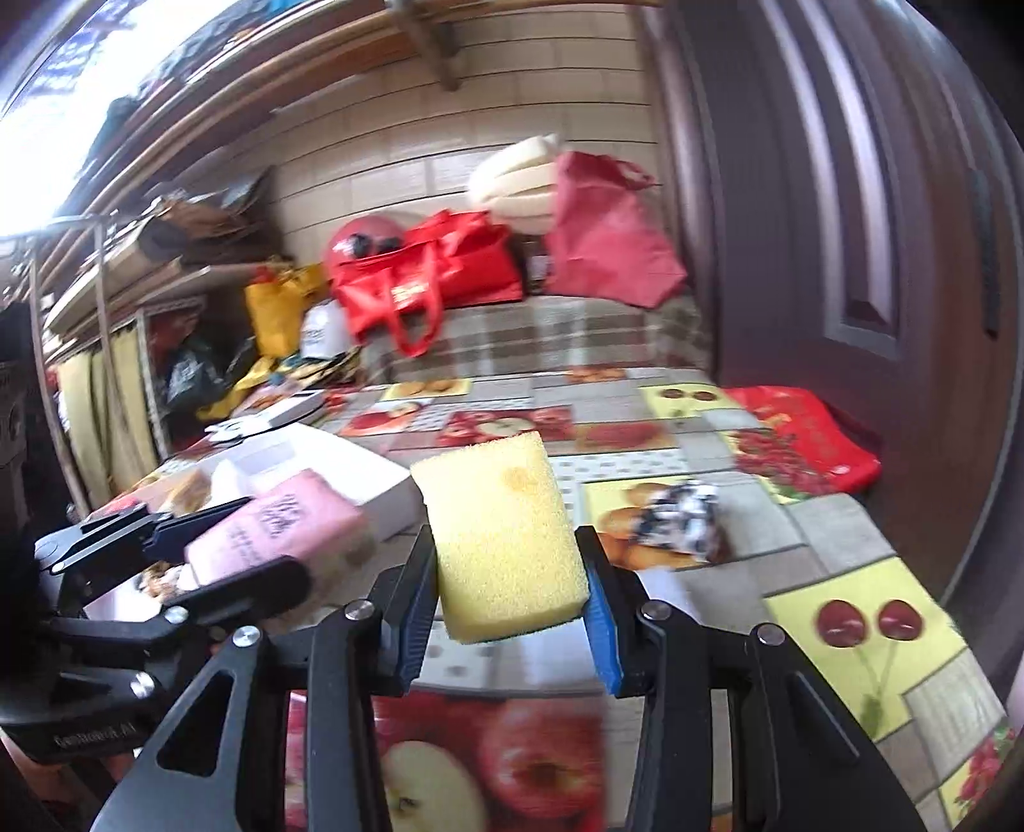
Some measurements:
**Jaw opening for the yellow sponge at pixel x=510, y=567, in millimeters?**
Approximately 38 millimeters.

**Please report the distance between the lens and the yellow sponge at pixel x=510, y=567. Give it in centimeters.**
About 10.2 centimeters.

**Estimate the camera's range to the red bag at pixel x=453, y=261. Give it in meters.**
Its depth is about 0.724 meters.

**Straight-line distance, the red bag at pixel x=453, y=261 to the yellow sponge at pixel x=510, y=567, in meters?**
~0.736 meters

